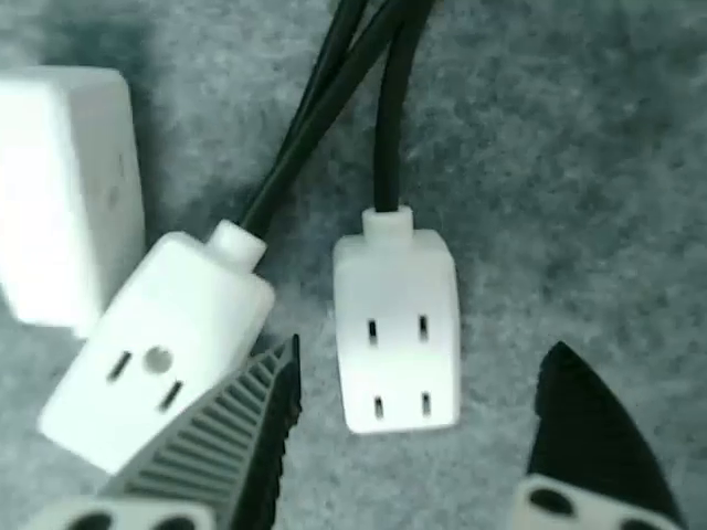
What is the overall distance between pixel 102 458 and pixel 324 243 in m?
0.073

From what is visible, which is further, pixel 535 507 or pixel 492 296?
pixel 492 296

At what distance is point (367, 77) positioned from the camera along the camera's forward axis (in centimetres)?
11.6

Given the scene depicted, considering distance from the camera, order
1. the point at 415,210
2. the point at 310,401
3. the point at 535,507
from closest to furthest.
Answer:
the point at 535,507, the point at 415,210, the point at 310,401

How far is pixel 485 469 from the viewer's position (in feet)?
0.569

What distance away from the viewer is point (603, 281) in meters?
0.140

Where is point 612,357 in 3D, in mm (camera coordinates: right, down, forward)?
(80, 28, 153)

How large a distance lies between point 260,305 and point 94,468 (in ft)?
0.321

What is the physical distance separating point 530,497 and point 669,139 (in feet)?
0.315

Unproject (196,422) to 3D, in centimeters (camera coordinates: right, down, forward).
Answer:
(-2.9, 3.0, 9.5)

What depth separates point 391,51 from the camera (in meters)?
0.112

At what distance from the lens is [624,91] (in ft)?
0.383

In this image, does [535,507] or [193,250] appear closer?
[535,507]

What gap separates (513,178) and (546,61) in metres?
0.027

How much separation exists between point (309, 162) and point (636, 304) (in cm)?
10.2

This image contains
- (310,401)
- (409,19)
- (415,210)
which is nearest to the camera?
(409,19)

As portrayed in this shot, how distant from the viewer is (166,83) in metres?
0.115

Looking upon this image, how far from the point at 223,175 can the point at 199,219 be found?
1.5 cm

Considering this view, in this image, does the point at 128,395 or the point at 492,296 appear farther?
the point at 492,296

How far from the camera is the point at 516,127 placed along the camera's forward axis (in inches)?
4.64

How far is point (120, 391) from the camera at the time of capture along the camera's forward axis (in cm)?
11.3

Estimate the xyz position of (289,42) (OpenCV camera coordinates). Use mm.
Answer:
(-14, -50, 111)

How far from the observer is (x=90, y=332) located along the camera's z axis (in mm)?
117
